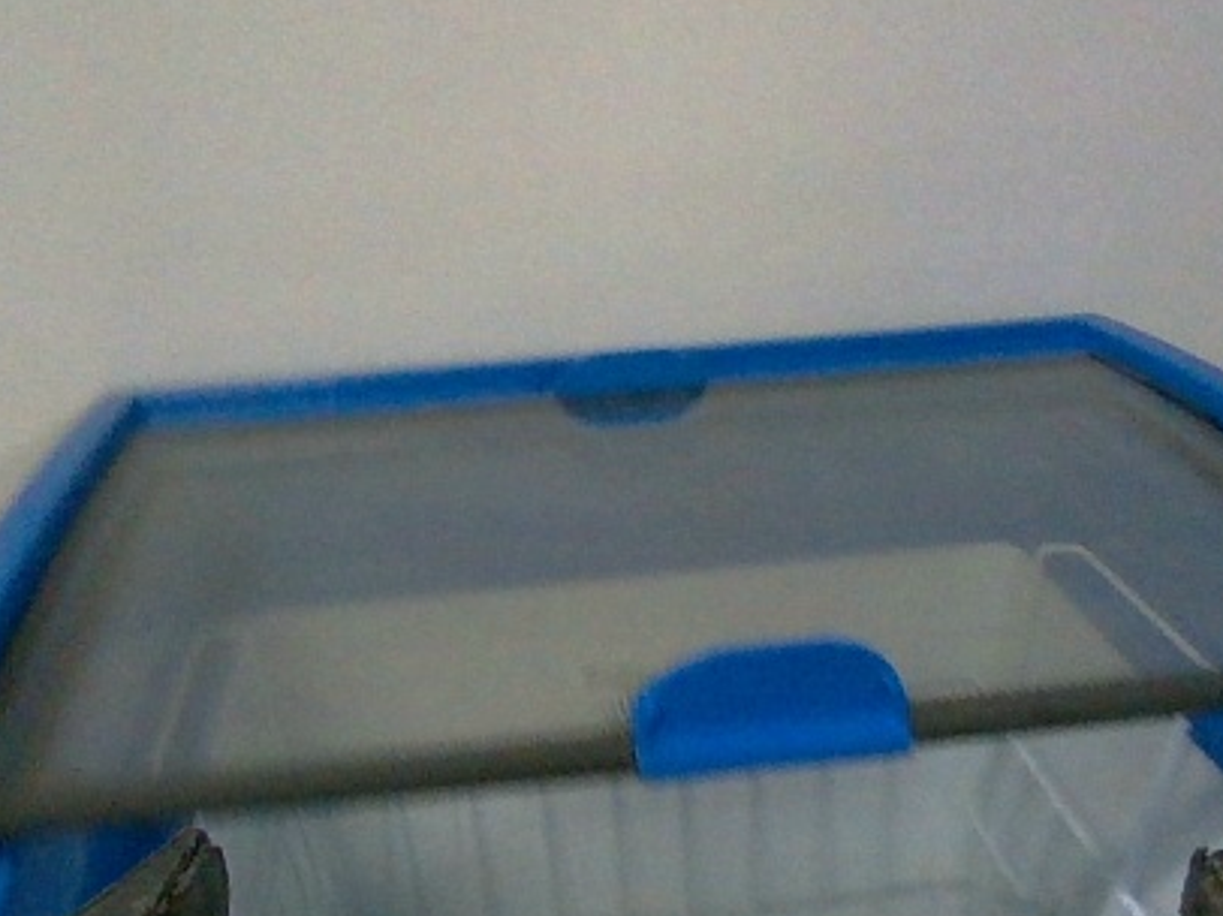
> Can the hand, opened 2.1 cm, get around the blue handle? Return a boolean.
false
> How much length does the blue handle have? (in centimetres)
7.7
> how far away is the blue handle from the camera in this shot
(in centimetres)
33.7
